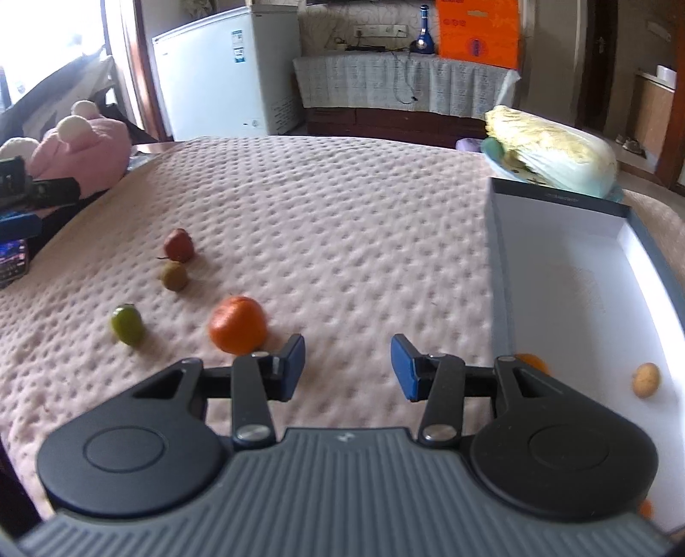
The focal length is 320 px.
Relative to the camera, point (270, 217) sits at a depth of 0.323 meters.
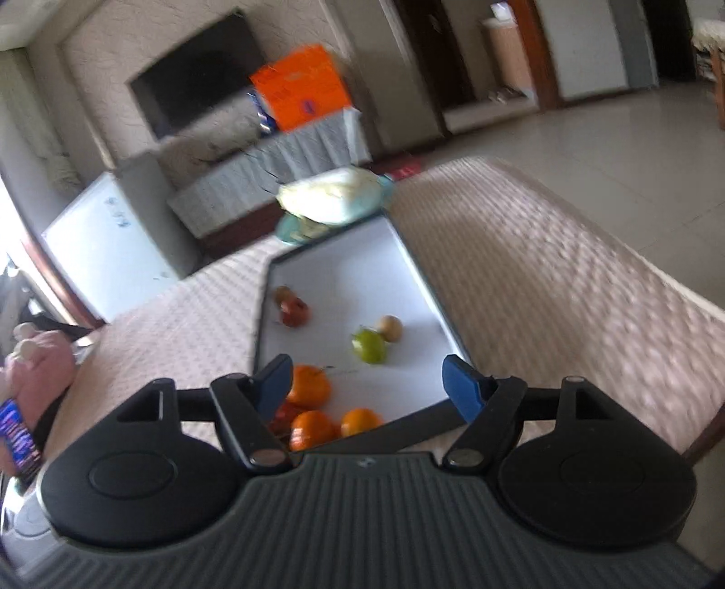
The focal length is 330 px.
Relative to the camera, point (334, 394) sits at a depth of 0.273 meters.
